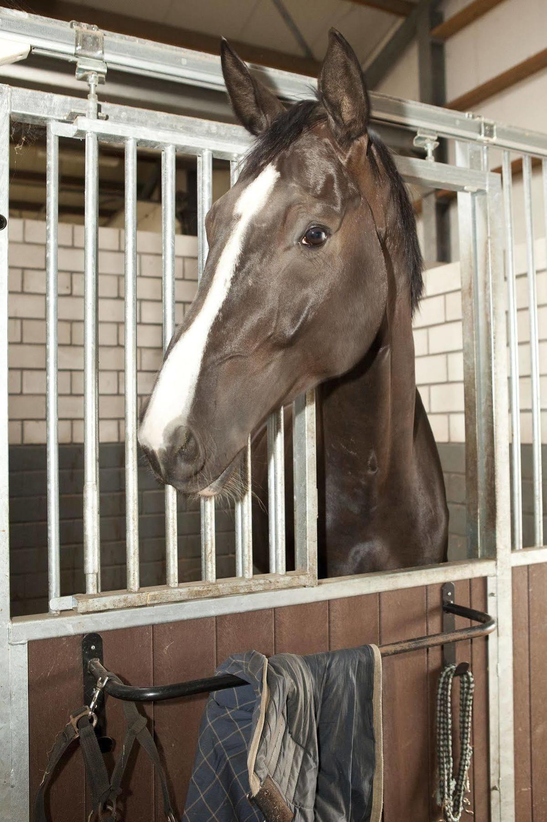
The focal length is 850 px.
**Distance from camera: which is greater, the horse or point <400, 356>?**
Point <400, 356>

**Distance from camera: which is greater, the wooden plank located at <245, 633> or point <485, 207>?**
Point <485, 207>

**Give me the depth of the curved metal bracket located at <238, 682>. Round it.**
About 5 feet

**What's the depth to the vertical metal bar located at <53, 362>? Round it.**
About 5 feet

